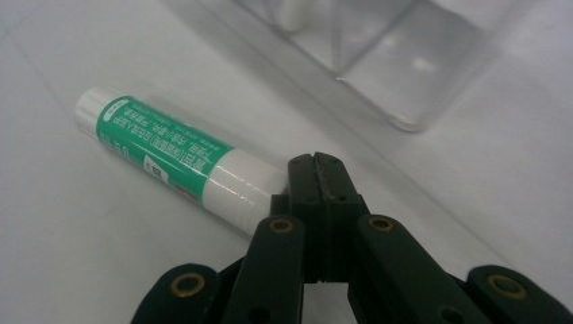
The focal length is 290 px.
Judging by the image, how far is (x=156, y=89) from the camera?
145 millimetres

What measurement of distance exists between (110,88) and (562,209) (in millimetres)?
195

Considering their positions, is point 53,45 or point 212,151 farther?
point 53,45

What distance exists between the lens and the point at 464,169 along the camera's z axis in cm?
11.2

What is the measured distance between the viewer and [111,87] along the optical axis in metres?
0.145

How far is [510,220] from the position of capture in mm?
105

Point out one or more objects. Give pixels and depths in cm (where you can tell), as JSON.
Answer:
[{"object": "glue stick", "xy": [180, 158], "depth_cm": 11.7}, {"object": "clear plastic holder", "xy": [406, 87]}]

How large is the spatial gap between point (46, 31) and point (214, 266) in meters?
0.169

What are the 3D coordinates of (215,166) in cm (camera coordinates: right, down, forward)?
(-2.7, 0.2, 11.4)

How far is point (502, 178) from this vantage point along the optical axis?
0.357ft

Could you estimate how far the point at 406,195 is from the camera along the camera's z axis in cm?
11.3

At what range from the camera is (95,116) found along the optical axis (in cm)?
13.3

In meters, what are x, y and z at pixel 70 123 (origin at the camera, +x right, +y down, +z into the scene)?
(-0.109, -0.019, 0.148)

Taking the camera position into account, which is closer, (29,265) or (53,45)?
(29,265)

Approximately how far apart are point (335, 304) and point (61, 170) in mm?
140

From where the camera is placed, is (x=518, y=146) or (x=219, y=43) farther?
(x=219, y=43)

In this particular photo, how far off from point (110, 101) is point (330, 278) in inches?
4.83

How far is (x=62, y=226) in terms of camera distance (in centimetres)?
13.3
